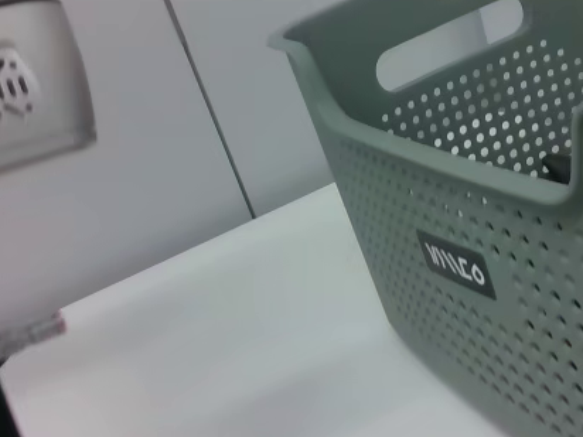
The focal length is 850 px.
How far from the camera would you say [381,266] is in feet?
1.528

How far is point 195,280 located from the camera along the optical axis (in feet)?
2.290

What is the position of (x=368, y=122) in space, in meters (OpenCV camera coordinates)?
(0.047, -0.058, 0.515)

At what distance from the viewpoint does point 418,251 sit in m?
0.395

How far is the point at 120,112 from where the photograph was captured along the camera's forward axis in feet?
2.490

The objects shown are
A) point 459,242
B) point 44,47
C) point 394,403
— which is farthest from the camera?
point 394,403

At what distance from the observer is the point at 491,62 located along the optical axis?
536 millimetres

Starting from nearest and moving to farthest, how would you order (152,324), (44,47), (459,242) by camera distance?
(44,47), (459,242), (152,324)

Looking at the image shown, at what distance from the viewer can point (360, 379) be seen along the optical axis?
496 millimetres

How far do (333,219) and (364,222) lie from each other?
25.7 cm

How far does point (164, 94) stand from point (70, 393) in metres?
0.282

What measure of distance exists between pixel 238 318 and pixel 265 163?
0.753 feet

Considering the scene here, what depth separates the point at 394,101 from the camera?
521 mm

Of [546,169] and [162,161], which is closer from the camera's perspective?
[546,169]

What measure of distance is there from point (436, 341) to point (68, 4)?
45.3 centimetres

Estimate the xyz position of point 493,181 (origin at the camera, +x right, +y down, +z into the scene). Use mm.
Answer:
(68, -12, 285)

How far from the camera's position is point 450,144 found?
0.541 m

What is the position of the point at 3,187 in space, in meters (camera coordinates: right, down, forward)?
(-0.242, -0.026, 0.748)

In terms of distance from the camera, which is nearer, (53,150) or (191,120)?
(53,150)

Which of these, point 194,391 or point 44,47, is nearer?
point 44,47

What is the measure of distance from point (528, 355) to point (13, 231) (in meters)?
0.539

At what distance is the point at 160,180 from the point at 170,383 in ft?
0.861

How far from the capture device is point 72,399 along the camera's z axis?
0.597 meters
